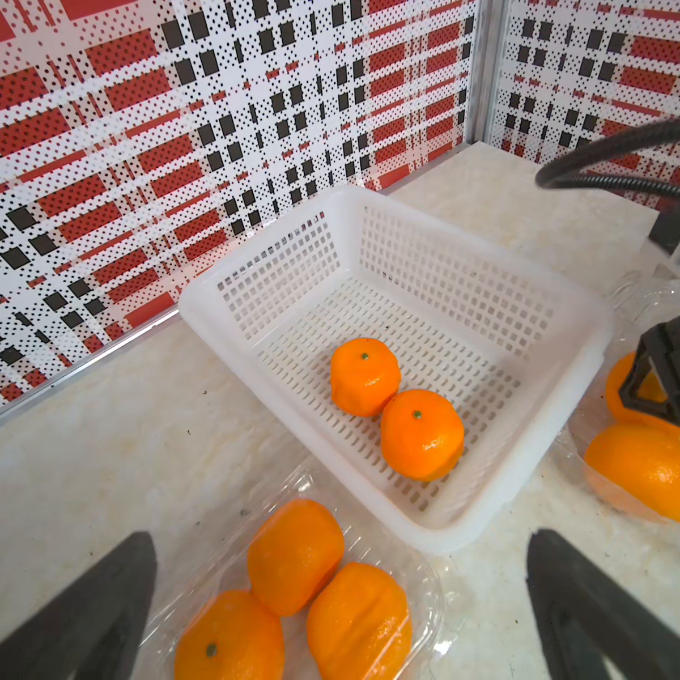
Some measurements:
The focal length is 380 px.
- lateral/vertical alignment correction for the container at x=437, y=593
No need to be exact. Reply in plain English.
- Move 0.08 m to the right and 0.22 m down to align with the container at x=437, y=593.
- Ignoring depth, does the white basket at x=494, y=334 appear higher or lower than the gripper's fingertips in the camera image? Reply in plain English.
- In the camera image, the white basket at x=494, y=334 appears higher than the gripper's fingertips.
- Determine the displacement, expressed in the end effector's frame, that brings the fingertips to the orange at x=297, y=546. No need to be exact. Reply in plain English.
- In the end effector's own frame, reaching the orange at x=297, y=546 takes a move of 0.03 m to the left, 0.16 m down and 0.12 m forward.
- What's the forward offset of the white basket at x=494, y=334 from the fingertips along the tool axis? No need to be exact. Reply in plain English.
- It's 0.31 m.
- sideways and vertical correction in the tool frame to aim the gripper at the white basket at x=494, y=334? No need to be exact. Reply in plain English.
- To center the white basket at x=494, y=334 on the tool axis, the gripper moves 0.17 m to the right and 0.10 m down.
